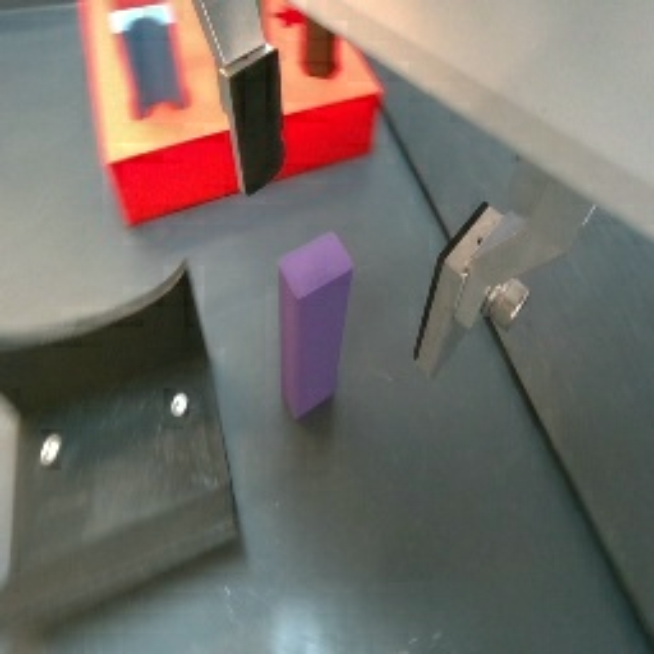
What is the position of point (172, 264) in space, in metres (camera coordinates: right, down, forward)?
(-0.117, -0.037, 0.316)

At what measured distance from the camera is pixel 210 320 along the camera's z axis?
29.5 cm

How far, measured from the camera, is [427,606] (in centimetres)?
22.3

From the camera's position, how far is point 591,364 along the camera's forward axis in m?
0.253

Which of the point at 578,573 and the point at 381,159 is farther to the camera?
the point at 381,159

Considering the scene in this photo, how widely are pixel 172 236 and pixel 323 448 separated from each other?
0.183m

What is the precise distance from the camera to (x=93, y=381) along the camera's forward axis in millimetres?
249

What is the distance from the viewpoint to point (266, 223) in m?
0.341

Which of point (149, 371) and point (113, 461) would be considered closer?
point (113, 461)

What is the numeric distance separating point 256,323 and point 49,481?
5.80 inches

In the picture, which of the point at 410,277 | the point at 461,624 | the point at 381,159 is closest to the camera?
the point at 461,624

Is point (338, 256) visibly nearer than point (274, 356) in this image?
Yes

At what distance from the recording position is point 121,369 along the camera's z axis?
0.251 meters

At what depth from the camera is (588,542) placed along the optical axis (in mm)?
243

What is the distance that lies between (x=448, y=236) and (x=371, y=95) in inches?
4.49

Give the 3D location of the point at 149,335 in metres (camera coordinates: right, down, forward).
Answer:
(-0.103, 0.004, 0.241)

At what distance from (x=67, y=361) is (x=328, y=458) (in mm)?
162

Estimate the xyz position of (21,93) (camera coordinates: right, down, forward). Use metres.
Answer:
(-0.299, -0.176, 0.396)

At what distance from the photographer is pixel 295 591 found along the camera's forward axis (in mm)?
222

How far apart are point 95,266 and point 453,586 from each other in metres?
0.304

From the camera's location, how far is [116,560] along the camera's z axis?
195 millimetres

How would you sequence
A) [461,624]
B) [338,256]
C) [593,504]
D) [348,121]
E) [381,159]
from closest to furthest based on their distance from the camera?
[338,256] → [461,624] → [593,504] → [348,121] → [381,159]

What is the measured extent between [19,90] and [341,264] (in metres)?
0.405
